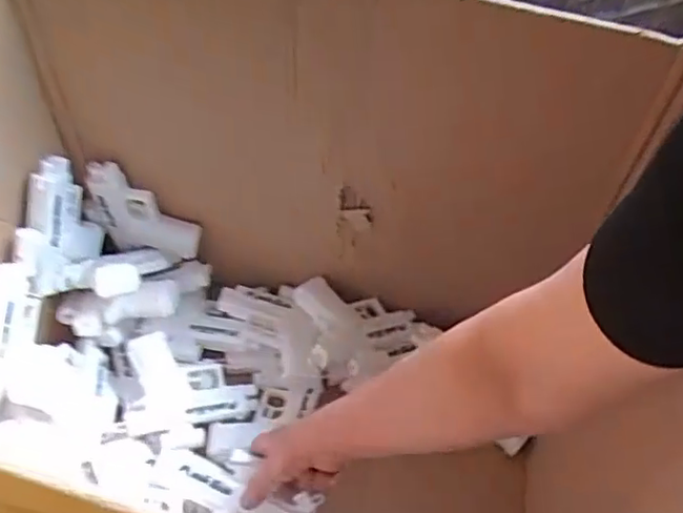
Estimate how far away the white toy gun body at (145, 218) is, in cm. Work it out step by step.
Edge pixels: (86, 170), (197, 254)
Actual size ≈ 15.8 cm
Size in the image = √((197 - 86)² + (254 - 170)²) = 139 px
Focal length ≈ 660 px
Distance = focal length · actual size / size in the image = 660 · 15.8 / 139 = 75.0 cm
